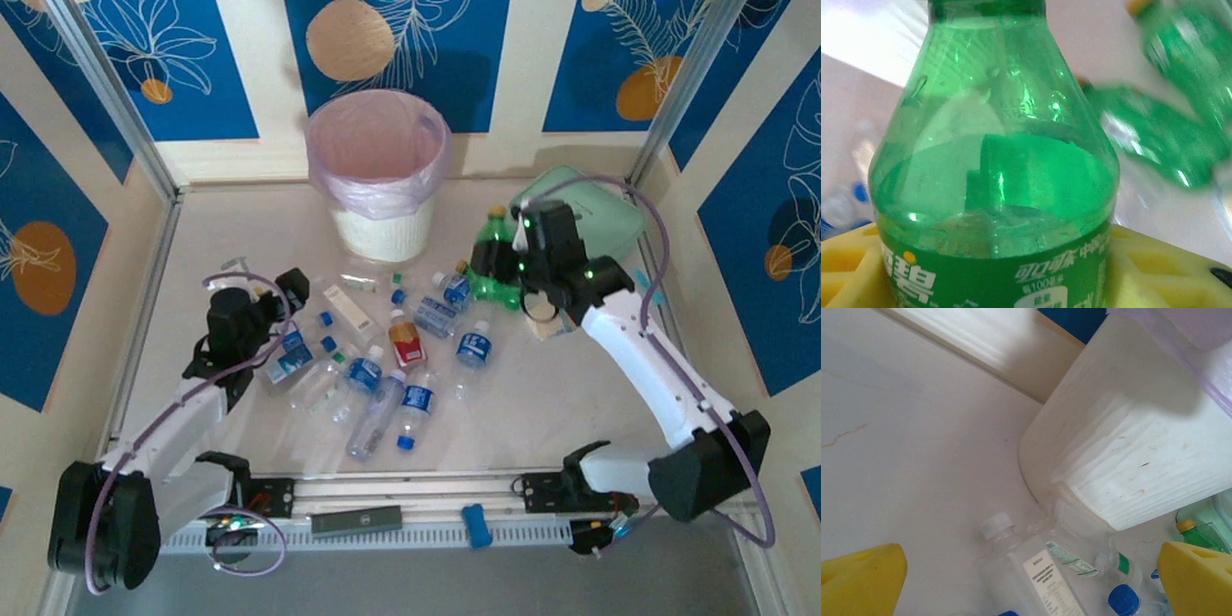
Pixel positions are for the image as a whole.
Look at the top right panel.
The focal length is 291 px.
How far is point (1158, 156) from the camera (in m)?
0.25
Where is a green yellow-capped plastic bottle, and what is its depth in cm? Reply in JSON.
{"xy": [996, 139], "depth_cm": 5.8}
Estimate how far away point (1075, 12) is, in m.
0.37
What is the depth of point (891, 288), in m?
0.07
